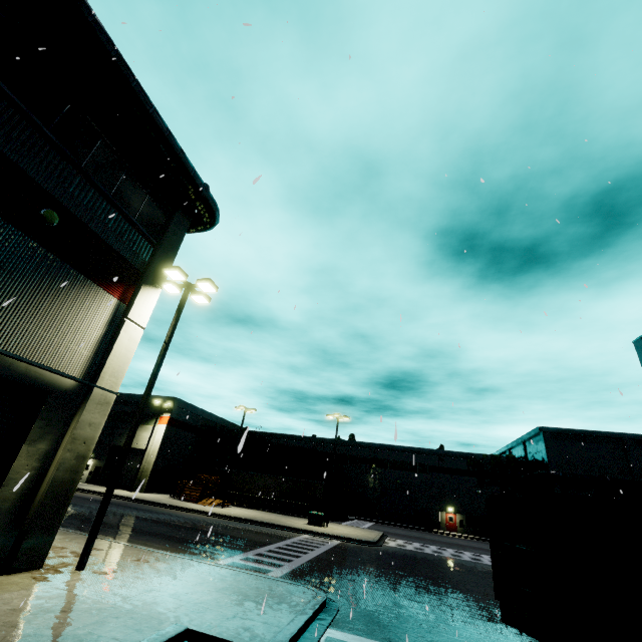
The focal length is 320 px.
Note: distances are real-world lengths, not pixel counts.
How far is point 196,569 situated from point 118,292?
9898mm

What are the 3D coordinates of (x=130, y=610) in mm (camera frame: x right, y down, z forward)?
(-4242, 6459, 7164)

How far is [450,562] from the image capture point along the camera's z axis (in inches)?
859

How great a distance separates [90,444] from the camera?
33.5 feet

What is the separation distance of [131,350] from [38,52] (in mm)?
9045

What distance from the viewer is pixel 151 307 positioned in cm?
1262

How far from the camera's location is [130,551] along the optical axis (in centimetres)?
1191

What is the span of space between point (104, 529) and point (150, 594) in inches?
436

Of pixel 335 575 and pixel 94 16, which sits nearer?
pixel 94 16

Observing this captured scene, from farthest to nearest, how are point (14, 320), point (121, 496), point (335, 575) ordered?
1. point (121, 496)
2. point (335, 575)
3. point (14, 320)

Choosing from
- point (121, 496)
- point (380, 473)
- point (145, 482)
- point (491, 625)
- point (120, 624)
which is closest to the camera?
point (120, 624)

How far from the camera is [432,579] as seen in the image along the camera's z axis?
1592cm

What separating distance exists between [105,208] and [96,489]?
113 ft

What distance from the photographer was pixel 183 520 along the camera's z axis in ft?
75.3

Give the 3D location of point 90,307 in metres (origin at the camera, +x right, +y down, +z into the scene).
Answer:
(-7.47, -0.44, 10.42)

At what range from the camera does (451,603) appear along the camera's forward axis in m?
12.3

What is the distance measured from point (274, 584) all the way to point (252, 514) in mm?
23316

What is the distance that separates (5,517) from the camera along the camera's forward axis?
8227mm

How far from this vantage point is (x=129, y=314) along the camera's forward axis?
11617mm

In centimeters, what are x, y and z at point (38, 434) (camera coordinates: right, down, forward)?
(-788, 318, 896)

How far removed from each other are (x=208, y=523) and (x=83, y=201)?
74.2 ft

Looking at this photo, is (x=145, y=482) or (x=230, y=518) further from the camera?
(x=145, y=482)

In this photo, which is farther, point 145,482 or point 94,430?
point 145,482
